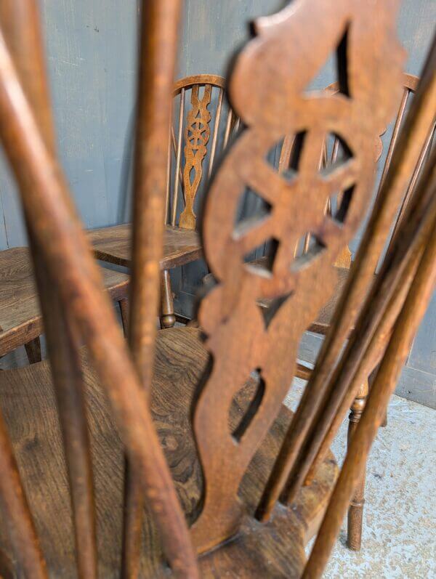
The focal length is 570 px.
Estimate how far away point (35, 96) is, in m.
0.55
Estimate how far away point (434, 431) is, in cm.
165.4
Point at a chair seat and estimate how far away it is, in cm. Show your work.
Position in the image: (121, 245)
Edge pixels: (91, 243), (201, 250)
Apparent span = √((201 − 91)² + (250 − 243)²) = 110 px
Actual span ≈ 30.0 cm
Depth = focal length × actual span / apparent span = 570 × 30.0 / 110 = 155.5 cm
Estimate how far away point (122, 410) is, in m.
0.59
